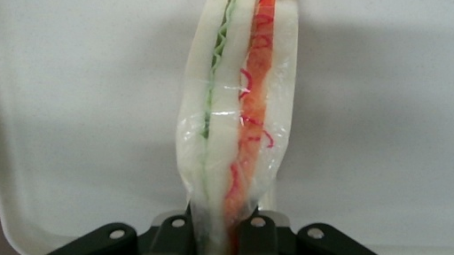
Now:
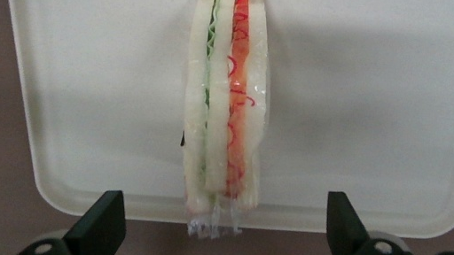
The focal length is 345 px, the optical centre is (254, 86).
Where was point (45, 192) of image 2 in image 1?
[16, 242]
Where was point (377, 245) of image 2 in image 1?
on the gripper
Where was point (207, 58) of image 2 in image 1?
[211, 71]
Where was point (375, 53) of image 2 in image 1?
[422, 54]
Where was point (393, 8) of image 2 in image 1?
out of view
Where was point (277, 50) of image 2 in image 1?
[299, 54]
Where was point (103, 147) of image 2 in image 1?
[86, 183]
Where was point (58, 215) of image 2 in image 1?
out of view
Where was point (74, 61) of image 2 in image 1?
[43, 79]
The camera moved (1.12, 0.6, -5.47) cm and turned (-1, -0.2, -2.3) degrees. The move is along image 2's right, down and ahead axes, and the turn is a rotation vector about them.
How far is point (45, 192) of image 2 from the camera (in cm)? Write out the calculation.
Match in image 1: (16, 242)
Lens distortion: small
Without the rotation = (16, 242) rotated by (1, 0.2, 2.3) degrees = (14, 225)
Disparity in y = 225 - 192 = 33 px
Pixels from centre = 225 - 86 = 139 px
Depth = (focal length * move down - pixels from centre * move ahead) / disparity = (345 * 0.6 - 139 * (-5.47)) / 33 = (207 - (-760.33)) / 33 = 967.33 / 33 = 29.3 cm
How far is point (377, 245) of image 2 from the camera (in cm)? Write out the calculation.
Match in image 1: it moves with the camera, so can't triangulate
Depth by eye ≈ 10.5 cm
